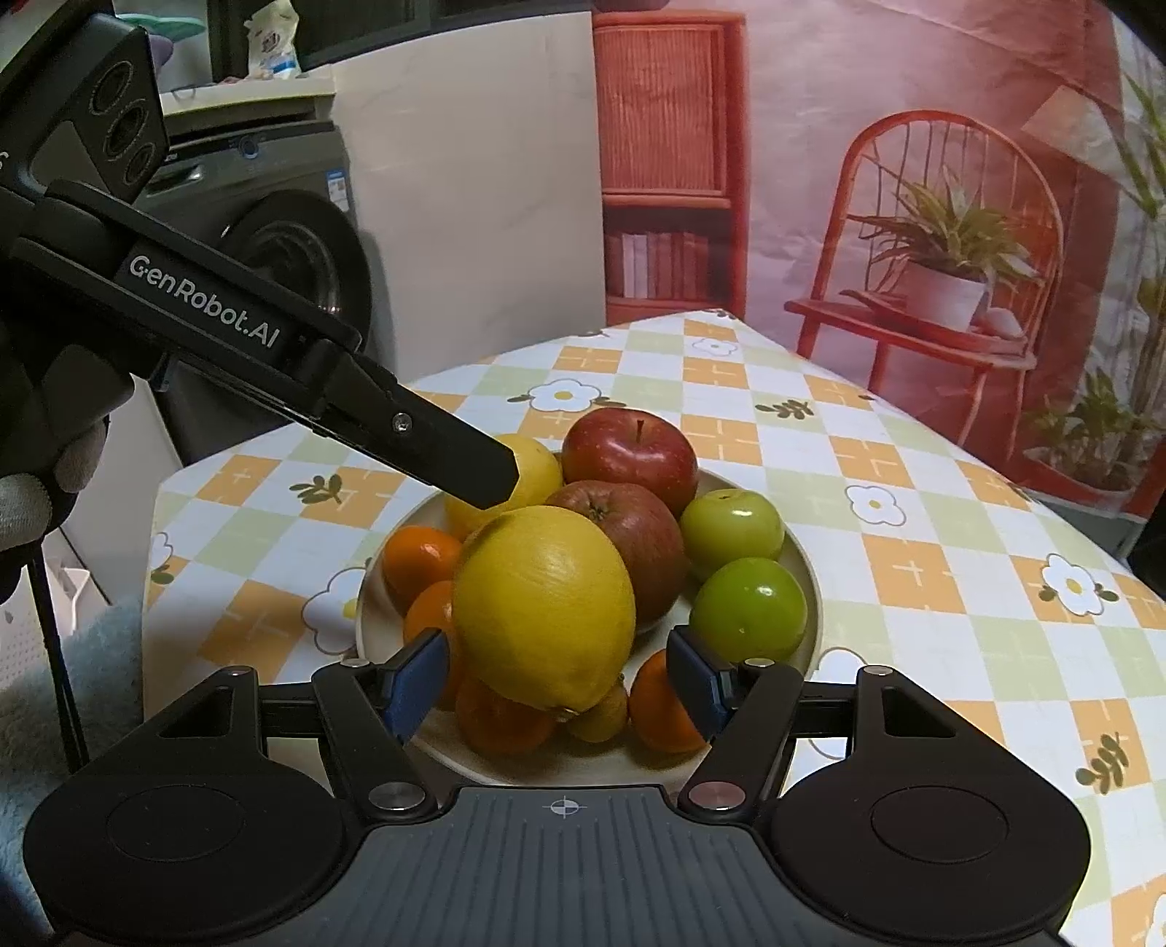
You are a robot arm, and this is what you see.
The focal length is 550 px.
**Would the plant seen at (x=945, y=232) survive a crop that discards the right half of the image?**
No

**Dragging the mouse pointer from the plant to the lemon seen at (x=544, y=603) in this image, which way would it move, right or left?**
Left

**Would a camera move just long enough to touch the plant be too short to touch the lemon?**
No

**Comparing closeness to the camera, which of these claims is a mistake: the plant is nearer or the lemon is nearer?**
The plant is nearer

